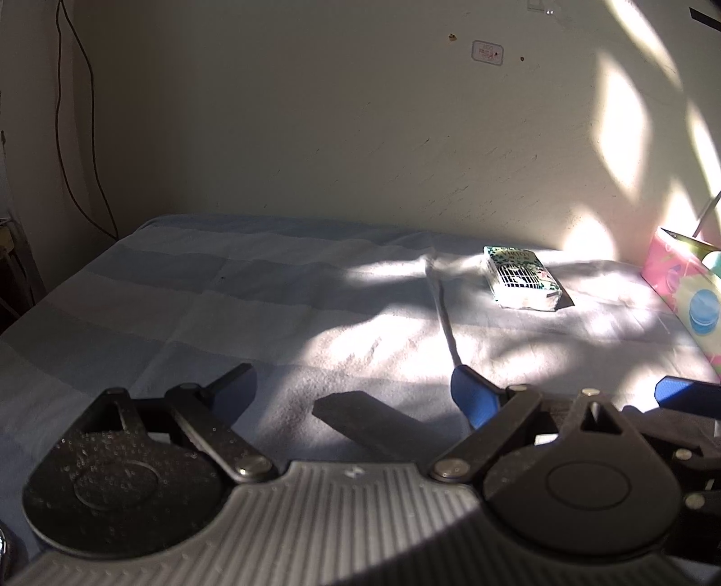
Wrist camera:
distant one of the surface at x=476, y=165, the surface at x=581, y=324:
the surface at x=476, y=165
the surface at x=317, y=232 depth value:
36.3 cm
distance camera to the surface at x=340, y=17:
26.8 cm
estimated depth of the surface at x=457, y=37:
26.4 cm
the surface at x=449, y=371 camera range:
19.7 cm
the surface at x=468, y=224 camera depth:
38.3 cm
